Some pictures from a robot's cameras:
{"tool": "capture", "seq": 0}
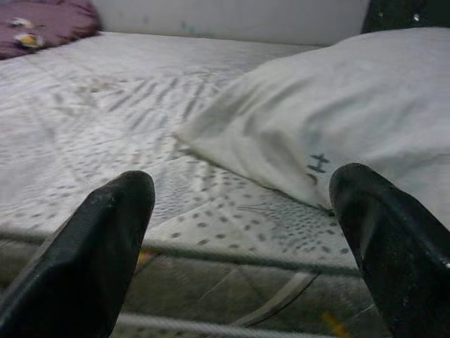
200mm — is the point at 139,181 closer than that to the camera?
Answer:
yes
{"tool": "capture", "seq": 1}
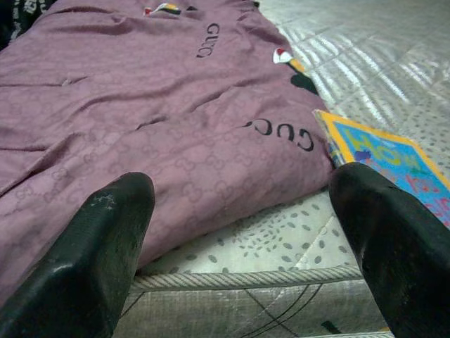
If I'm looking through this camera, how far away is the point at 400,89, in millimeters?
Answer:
approx. 514mm
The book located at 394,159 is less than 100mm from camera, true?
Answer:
no
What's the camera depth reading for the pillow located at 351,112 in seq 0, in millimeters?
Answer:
approx. 267mm
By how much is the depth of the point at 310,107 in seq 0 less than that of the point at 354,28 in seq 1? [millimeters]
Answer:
465mm
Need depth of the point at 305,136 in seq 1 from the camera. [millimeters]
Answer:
approx. 283mm
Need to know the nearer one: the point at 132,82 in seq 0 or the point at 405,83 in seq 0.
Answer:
the point at 405,83 in seq 0
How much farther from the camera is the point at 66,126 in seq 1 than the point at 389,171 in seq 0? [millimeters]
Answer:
53mm
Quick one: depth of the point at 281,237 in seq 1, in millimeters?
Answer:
approx. 251mm
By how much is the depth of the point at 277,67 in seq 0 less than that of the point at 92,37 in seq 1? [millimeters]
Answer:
119mm
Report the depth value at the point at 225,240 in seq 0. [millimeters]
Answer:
approx. 270mm
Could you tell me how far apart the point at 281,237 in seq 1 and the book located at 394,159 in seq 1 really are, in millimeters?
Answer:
approx. 185mm
